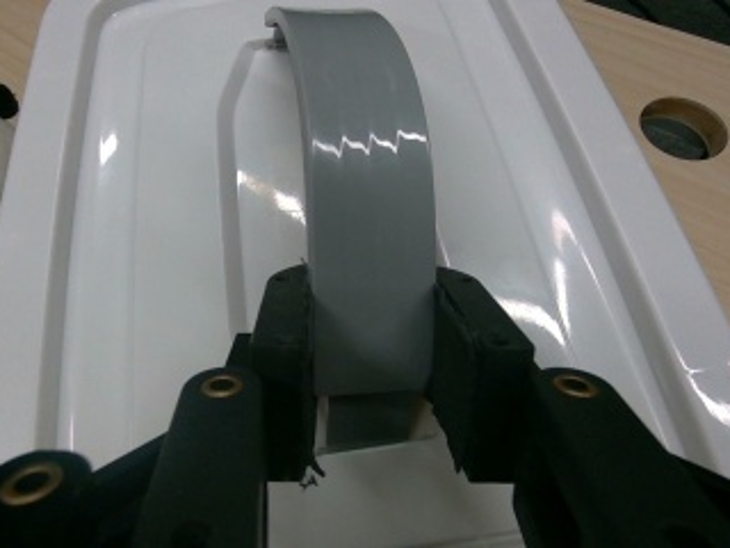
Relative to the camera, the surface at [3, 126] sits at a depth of 22.3 centimetres.
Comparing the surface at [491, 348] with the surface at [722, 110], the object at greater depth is the surface at [722, 110].
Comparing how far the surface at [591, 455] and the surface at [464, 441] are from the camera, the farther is the surface at [464, 441].
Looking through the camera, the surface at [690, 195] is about 29.3 centimetres away.
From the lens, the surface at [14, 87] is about 32.1 centimetres away.
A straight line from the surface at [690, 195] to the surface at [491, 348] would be 27.4 centimetres long.
